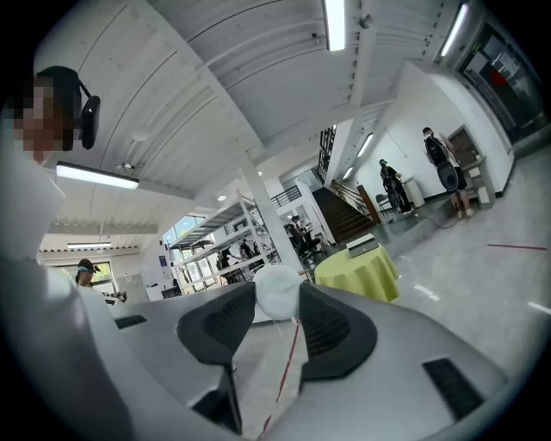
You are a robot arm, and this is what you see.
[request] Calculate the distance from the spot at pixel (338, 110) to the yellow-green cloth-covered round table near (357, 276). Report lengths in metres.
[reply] 2.80 m
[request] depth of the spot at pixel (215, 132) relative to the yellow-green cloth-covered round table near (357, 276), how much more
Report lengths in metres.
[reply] 0.90 m
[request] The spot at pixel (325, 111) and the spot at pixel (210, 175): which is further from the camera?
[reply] the spot at pixel (210, 175)
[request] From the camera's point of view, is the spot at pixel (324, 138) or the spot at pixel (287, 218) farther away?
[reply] the spot at pixel (287, 218)
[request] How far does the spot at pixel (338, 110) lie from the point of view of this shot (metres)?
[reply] 1.92 m
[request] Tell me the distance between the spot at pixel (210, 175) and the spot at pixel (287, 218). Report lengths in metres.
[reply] 5.81 m
